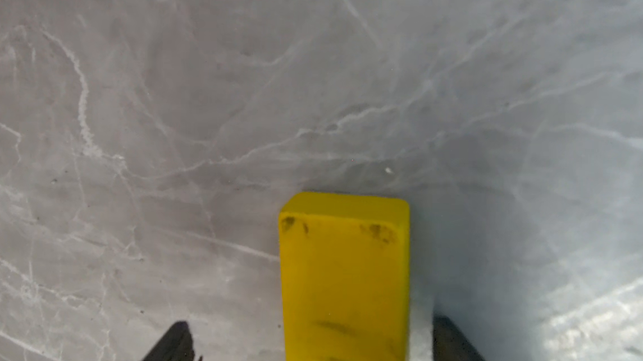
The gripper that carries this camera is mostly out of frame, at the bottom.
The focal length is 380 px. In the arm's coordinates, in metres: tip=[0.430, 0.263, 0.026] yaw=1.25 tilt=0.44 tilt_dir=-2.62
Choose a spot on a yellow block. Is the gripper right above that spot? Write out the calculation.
Yellow block: pixel (346, 323)
Spot straight below the gripper: (315, 342)
Error right in the image ≈ 0.009 m
Error up in the image ≈ 0.008 m
Image right, in the arm's axes = (cos(yaw), sin(yaw)) = (cos(1.25), sin(1.25)) = (0.315, 0.949)
Image up, in the arm's axes = (-sin(yaw), cos(yaw)) = (-0.949, 0.315)
Move = error right × image right + error up × image up = 0.009 × (0.315, 0.949) + 0.008 × (-0.949, 0.315) = (-0.005, 0.011) m
New position = tip + move = (0.430, 0.263) + (-0.005, 0.011) = (0.425, 0.274) m
Distance to move = √((-0.005)² + 0.011²) = 0.012 m
Lined up (within 0.02 m)? 0.012 < 0.02, so yes
